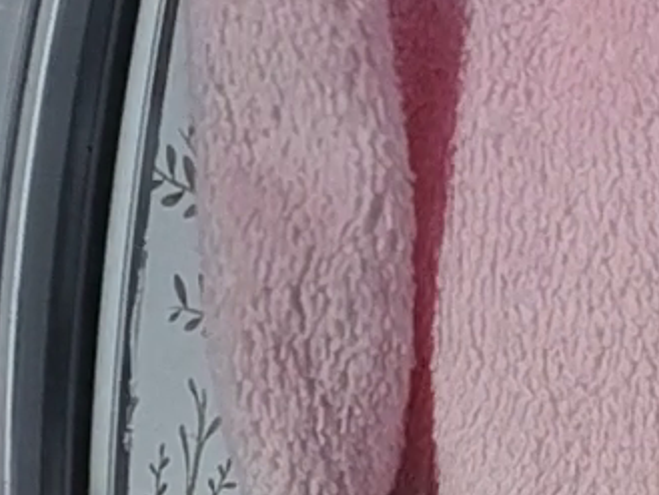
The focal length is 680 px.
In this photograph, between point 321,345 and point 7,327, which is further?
point 7,327

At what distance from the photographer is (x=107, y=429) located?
0.460ft

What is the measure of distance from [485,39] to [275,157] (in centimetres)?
3.0

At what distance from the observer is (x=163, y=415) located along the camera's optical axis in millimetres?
130

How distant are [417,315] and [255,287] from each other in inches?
0.79

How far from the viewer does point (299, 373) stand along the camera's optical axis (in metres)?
0.078

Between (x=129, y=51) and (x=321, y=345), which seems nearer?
(x=321, y=345)

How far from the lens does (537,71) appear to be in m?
0.077

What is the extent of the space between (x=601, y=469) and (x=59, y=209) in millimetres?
144

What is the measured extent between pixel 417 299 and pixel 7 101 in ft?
0.465

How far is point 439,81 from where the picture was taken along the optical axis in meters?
0.082

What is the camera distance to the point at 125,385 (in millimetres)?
137

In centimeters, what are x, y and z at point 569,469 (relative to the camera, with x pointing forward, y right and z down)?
(7.2, 2.7, 2.6)

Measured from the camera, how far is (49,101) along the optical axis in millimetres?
162

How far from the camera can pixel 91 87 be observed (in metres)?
0.162

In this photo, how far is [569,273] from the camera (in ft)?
0.241

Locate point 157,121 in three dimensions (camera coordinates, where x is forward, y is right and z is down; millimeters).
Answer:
(134, -35, -26)

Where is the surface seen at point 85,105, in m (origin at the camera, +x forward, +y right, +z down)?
(0.164, -0.062, -0.036)

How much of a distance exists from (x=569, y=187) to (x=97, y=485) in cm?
12.1

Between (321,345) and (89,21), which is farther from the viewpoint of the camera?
(89,21)
